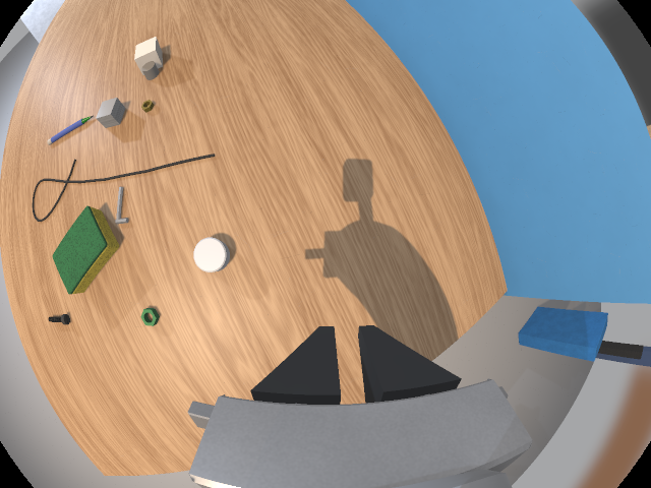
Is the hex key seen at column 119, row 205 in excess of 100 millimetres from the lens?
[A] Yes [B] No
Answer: A
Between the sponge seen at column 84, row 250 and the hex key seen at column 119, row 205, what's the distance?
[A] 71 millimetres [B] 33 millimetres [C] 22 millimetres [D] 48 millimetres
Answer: A
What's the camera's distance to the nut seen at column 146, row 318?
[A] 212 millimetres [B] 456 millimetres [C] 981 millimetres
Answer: A
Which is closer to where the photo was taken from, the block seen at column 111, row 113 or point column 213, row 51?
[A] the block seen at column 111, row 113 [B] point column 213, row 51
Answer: A
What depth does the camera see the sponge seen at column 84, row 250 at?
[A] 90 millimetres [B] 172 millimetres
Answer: B
